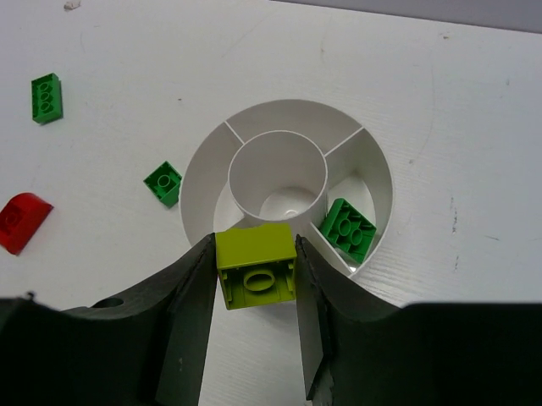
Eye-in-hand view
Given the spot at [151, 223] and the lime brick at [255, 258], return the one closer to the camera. lime brick at [255, 258]
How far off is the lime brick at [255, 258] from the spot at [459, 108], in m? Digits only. 0.302
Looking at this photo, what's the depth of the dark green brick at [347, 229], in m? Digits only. 0.245
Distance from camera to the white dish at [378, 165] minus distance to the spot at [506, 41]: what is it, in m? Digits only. -0.107
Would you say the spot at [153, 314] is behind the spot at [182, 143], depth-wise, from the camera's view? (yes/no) no
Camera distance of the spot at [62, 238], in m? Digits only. 0.352
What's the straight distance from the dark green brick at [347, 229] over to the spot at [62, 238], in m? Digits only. 0.301
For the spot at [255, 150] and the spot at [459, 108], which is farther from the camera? spot at [459, 108]
